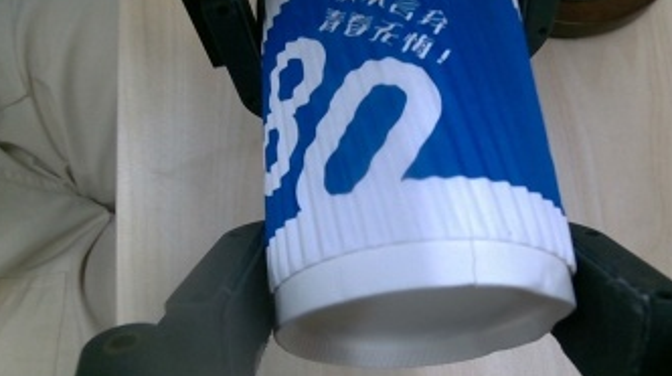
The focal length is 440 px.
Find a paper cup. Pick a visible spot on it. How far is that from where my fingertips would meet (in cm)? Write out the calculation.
Where the fingertips would meet: pixel (402, 249), depth ≈ 11.2 cm
Paper cup: pixel (420, 253), depth ≈ 6.1 cm
Ahead = object depth − fingertip depth = 6.1 − 11.2 = -5.1 cm
Right of the fingertips ≈ -0.2 cm
Down from the fingertips ≈ -0.2 cm
Straight-line distance = √(ahead² + right² + down²) = √((-5.1)² + (-0.2)² + (-0.2)²) = 5.1 cm
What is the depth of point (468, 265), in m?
0.061
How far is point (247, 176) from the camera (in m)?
0.213
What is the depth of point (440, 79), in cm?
6.6
